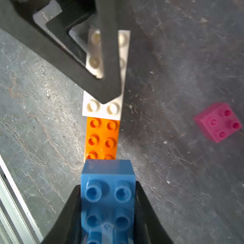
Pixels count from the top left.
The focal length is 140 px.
So if I just push forward from here, do I pass within 2 inches of the loose pink brick at (x=218, y=122)? Return a boolean.

false

the light blue brick at (x=108, y=179) less than 0.56 inches from the end effector fingertips
Return a boolean.

false

How far must I push the gripper forward so the fingertips line up with the loose pink brick at (x=218, y=122)?

2.8 inches

